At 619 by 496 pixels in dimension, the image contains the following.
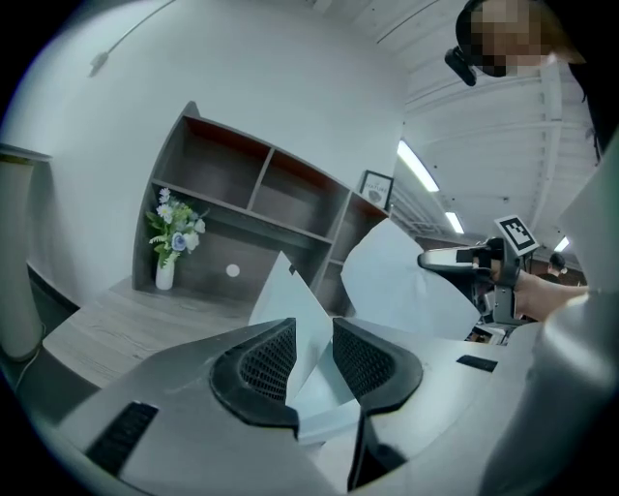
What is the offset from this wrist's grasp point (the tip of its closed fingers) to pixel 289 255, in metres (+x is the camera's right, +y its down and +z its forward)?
(-0.099, -0.021, 0.484)

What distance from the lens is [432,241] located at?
4024 millimetres

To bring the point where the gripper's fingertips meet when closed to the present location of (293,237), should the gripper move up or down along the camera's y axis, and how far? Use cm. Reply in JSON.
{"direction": "up", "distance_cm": 9.2}

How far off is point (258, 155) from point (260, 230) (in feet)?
0.876

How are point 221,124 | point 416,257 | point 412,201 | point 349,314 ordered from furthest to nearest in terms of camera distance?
1. point 412,201
2. point 349,314
3. point 221,124
4. point 416,257

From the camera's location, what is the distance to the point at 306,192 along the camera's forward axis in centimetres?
57.4

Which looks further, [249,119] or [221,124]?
[249,119]

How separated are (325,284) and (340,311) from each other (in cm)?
18.3

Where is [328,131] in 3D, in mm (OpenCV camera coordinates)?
(74, -526, 558)

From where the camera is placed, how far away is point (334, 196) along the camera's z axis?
0.594 m

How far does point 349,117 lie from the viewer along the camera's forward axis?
584 mm

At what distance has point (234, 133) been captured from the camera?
1.100ft

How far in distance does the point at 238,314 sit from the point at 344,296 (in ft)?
1.678

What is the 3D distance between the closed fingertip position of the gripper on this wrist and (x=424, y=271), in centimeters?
17.6

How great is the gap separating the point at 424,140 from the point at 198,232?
2636mm

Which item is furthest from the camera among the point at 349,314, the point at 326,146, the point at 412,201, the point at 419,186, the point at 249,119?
the point at 412,201

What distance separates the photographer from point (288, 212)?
0.561 meters

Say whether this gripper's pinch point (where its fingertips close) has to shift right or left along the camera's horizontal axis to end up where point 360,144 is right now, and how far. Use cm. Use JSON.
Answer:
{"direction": "right", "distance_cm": 23.8}

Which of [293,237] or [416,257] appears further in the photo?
[293,237]

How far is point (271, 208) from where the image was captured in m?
0.531

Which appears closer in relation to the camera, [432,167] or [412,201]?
[432,167]

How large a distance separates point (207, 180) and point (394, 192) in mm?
3559

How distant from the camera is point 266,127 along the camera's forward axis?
45.6 centimetres

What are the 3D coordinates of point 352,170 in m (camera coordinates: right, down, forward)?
(0.196, -0.369, 0.646)

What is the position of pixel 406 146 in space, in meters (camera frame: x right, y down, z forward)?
(1.102, -1.174, 1.327)

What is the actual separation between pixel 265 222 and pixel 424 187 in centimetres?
337.2

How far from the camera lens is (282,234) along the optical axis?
1.842 feet
